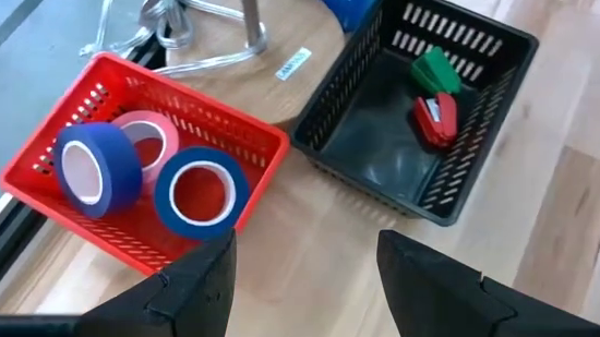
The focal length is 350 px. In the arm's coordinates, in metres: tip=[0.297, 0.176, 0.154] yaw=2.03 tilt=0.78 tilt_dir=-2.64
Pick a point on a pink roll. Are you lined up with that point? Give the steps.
Pink roll: at (142, 134)
Spot straight below the gripper: (302, 308)
Gap right in the image ≈ -0.119 m
Gap up in the image ≈ 0.125 m
Image right, in the arm's axes = (cos(yaw), sin(yaw)) = (cos(2.03), sin(2.03)) = (-0.443, 0.896)
Image up, in the arm's axes = (-sin(yaw), cos(yaw)) = (-0.896, -0.443)
Move = gap right × image right + gap up × image up = -0.119 × (-0.443, 0.896) + 0.125 × (-0.896, -0.443) = (-0.059, -0.162) m
Target = tip + move = (0.297, 0.176) + (-0.059, -0.162) = (0.238, 0.014) m
Distance to move = √((-0.059)² + (-0.162)²) = 0.172 m
Lined up (within 0.02 m)? 0.172 ≥ 0.02, so no
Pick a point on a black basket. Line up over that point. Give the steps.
Black basket: at (492, 57)
Spot straight below the gripper: (302, 308)
Gap right in the image ≈ 0.146 m
Gap up in the image ≈ 0.171 m
Image right, in the arm's axes = (cos(yaw), sin(yaw)) = (cos(2.03), sin(2.03)) = (-0.443, 0.896)
Image up, in the arm's axes = (-sin(yaw), cos(yaw)) = (-0.896, -0.443)
Move = gap right × image right + gap up × image up = 0.146 × (-0.443, 0.896) + 0.171 × (-0.896, -0.443) = (-0.218, 0.055) m
Target = tip + move = (0.297, 0.176) + (-0.218, 0.055) = (0.079, 0.231) m
Distance to move = √((-0.218)² + 0.055²) = 0.225 m
Lined up to begin with (within 0.02 m)? 0.225 ≥ 0.02, so no
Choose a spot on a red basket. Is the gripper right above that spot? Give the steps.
Red basket: at (50, 139)
Spot straight below the gripper: (302, 308)
Gap right in the image ≈ -0.167 m
Gap up in the image ≈ 0.103 m
Image right, in the arm's axes = (cos(yaw), sin(yaw)) = (cos(2.03), sin(2.03)) = (-0.443, 0.896)
Image up, in the arm's axes = (-sin(yaw), cos(yaw)) = (-0.896, -0.443)
Move = gap right × image right + gap up × image up = -0.167 × (-0.443, 0.896) + 0.103 × (-0.896, -0.443) = (-0.018, -0.195) m
Target = tip + move = (0.297, 0.176) + (-0.018, -0.195) = (0.279, -0.019) m
Distance to move = √((-0.018)² + (-0.195)²) = 0.196 m
Lined up (within 0.02 m)? 0.196 ≥ 0.02, so no
